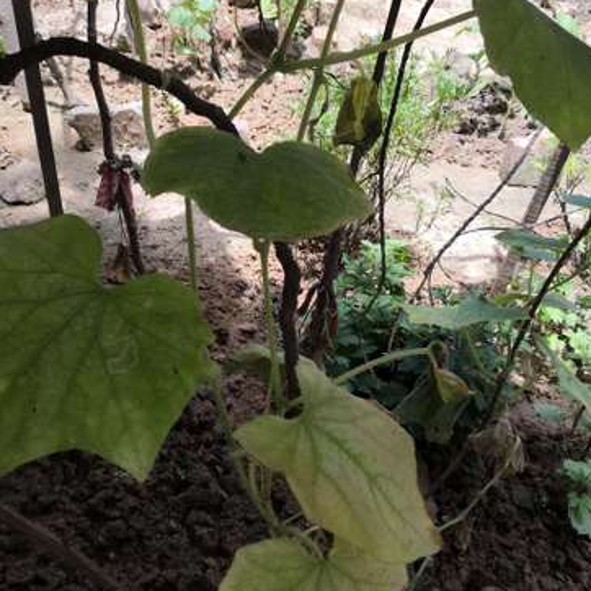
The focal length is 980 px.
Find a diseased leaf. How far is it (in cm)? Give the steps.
Location: (257, 183)
Edge pixels: (147, 159), (369, 209)
Span in the image = √((369 − 147)² + (209 − 159)²) = 228 px
Real span ≈ 12.0 cm
Depth = focal length × real span ÷ span in the image = 980 × 12.0 ÷ 228 = 51.6 cm
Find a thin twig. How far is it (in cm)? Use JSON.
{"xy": [103, 57], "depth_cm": 55.8}
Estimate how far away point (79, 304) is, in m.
0.546
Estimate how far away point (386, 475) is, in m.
0.565
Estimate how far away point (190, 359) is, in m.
0.515
